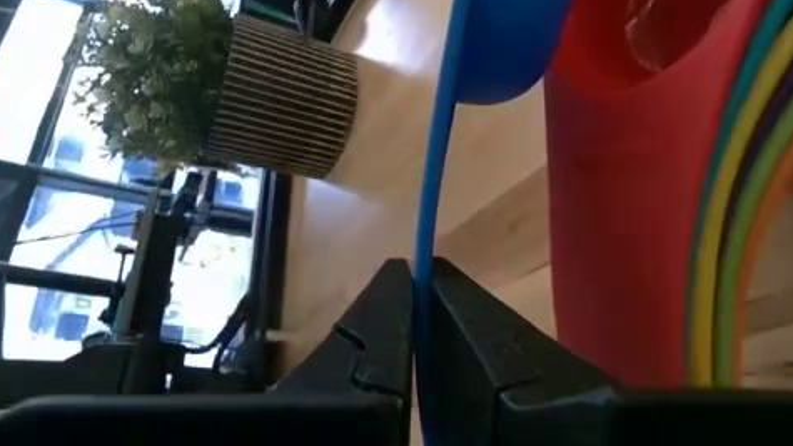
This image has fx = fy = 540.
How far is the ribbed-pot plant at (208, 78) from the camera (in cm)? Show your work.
Actual size ≈ 23.2 cm
Opposite edges: (78, 57), (355, 102)
Apparent size = √((355 - 78)² + (102 - 57)²) = 281 px
Distance from the camera = focal length × actual size / apparent size = 540 × 23.2 / 281 = 44.6 cm
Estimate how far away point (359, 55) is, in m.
0.507
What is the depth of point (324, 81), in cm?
47.7
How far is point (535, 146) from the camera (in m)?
0.245
